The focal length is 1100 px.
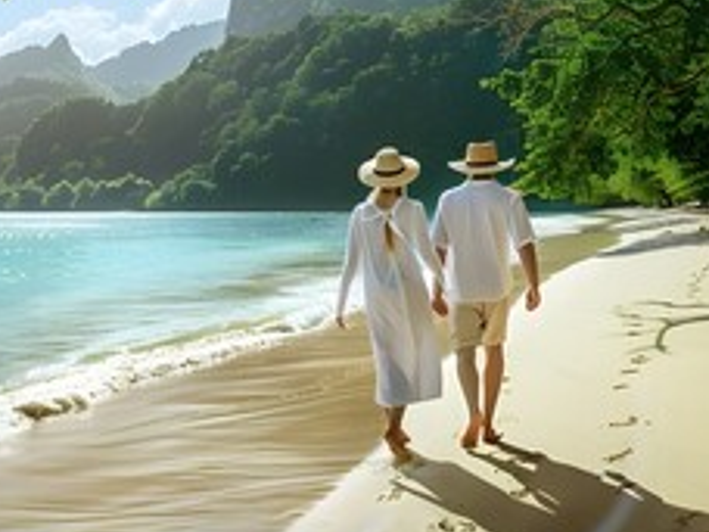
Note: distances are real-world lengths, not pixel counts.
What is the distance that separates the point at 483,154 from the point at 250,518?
256 cm

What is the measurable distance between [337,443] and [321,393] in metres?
2.07

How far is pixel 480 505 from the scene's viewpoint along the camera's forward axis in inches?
196

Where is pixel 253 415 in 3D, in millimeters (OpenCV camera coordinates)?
(-783, 1139, 8404)

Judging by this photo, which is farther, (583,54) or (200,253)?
(200,253)

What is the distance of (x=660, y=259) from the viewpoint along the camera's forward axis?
21.8 m

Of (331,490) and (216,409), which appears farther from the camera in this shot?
(216,409)

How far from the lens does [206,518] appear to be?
17.7 feet

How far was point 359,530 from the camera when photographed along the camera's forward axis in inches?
191

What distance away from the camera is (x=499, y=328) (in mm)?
6399

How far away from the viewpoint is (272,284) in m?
26.4

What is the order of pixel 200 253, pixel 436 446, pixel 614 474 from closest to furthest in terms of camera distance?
1. pixel 614 474
2. pixel 436 446
3. pixel 200 253

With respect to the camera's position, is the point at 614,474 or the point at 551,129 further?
the point at 551,129

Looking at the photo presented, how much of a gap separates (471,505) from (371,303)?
4.77 ft

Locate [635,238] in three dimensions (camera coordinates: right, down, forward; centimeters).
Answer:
(829, -87, 3521)

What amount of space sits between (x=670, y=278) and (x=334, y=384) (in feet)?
28.7

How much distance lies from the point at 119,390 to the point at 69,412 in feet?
3.63

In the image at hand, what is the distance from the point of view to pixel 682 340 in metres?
9.78

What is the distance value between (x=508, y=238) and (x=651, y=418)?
1.25 meters

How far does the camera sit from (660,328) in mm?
10853

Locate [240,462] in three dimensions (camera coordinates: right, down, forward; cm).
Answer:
(-70, 120, 671)

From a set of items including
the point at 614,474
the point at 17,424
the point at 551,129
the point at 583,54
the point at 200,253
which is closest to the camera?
the point at 614,474

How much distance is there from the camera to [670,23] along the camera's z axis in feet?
61.0
